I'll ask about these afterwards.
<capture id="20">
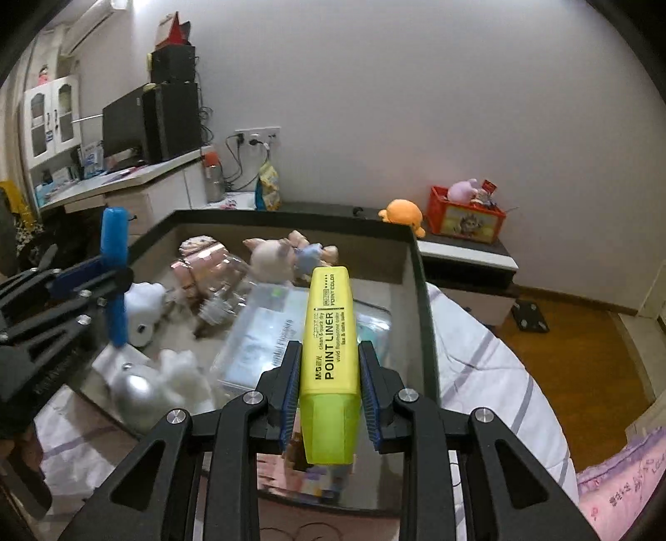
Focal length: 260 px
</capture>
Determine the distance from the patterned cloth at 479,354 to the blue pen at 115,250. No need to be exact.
Straight line: 280mm.
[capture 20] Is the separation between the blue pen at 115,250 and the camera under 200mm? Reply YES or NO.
YES.
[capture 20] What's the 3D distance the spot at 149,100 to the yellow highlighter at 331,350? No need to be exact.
About 1227mm apart.
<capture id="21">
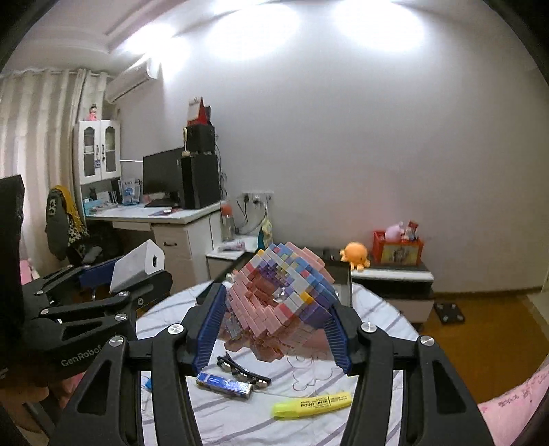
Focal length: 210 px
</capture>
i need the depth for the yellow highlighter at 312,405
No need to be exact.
196mm or so.
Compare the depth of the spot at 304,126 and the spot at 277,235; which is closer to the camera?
It's the spot at 304,126.
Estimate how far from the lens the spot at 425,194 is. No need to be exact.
It's roughly 1158mm from the lens.
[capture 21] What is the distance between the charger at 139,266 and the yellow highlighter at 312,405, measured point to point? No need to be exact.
About 248mm.
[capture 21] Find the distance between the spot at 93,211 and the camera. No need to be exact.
Maybe 1597mm.
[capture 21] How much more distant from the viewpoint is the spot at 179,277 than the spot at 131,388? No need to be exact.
The spot at 179,277 is farther by 1247mm.
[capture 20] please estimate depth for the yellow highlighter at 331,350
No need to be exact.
Close to 106mm.
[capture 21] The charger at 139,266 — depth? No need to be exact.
It's about 137mm away.
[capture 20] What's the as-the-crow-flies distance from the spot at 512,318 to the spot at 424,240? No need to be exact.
About 774mm.
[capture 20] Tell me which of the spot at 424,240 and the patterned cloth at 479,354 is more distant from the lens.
The spot at 424,240, it's more distant.
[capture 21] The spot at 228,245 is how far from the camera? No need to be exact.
Around 1435mm.
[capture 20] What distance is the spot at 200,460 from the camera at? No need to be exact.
It's roughly 61mm from the lens.
